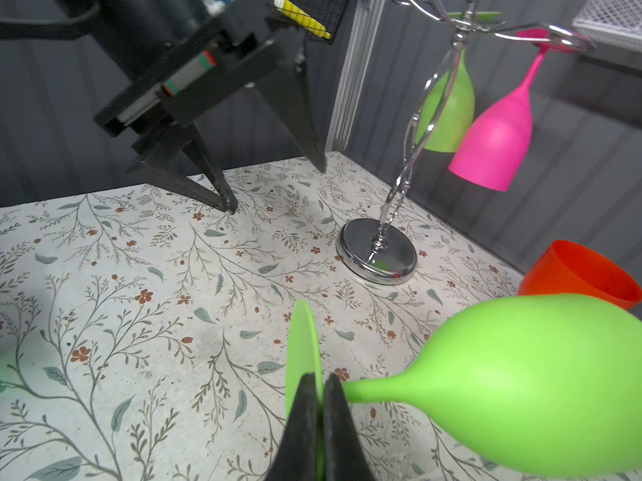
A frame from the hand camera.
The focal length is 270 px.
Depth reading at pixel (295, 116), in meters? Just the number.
0.145
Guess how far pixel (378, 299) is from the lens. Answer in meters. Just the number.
0.414
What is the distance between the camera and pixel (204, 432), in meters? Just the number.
0.252
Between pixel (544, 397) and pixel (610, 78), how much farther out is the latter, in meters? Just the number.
0.314
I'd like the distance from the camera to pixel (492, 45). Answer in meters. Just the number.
0.502
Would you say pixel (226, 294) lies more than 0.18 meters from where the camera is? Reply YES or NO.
YES
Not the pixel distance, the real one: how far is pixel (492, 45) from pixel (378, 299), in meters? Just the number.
0.500
